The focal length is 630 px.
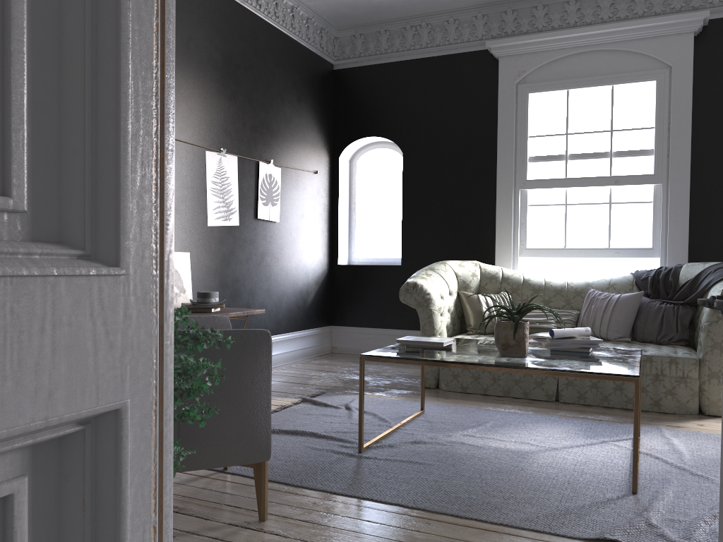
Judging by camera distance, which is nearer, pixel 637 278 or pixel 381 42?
pixel 637 278

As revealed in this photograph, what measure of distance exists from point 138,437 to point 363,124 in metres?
7.03

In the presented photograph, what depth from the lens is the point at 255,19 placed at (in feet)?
20.1

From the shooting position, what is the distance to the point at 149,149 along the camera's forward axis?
2.63 ft

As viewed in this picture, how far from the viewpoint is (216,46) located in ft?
18.4

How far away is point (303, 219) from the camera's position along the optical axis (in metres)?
7.08

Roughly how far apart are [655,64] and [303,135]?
366 cm

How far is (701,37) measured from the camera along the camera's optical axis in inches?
236

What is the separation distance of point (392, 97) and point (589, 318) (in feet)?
11.5

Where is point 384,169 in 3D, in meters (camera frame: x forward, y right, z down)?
(7.76, 0.28, -1.42)

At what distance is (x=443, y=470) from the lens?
3.25 meters

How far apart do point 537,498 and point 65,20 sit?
2756 millimetres

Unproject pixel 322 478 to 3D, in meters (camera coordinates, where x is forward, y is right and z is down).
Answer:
(3.11, -0.19, 0.97)

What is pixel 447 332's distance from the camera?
18.8 ft

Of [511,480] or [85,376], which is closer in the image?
[85,376]

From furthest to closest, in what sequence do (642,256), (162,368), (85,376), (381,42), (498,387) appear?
(381,42)
(642,256)
(498,387)
(162,368)
(85,376)

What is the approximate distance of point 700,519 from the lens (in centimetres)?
260

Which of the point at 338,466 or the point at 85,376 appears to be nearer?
the point at 85,376

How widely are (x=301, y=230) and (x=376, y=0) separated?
2.59m

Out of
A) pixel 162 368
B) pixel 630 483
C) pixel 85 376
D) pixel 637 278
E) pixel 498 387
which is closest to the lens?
pixel 85 376

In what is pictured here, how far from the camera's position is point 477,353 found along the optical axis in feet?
11.9

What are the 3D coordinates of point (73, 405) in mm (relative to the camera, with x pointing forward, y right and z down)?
(705, -324, 137)

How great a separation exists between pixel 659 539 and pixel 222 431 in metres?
1.77
